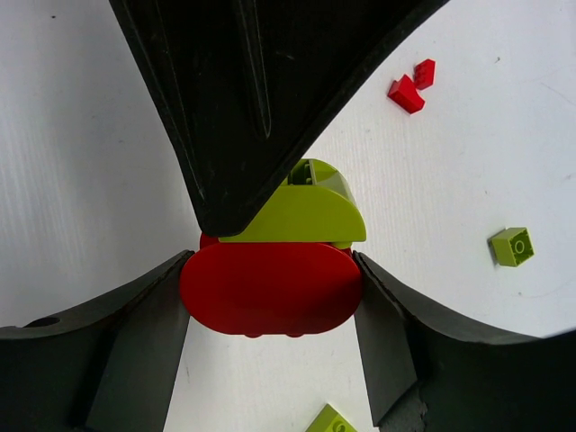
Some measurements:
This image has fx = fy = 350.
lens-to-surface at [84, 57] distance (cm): 23.9
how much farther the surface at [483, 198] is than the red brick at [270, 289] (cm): 25.6
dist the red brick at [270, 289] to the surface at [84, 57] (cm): 22.4
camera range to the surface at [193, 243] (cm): 26.2
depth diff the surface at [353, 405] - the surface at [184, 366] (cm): 5.2
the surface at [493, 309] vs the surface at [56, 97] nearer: surface at [56, 97]
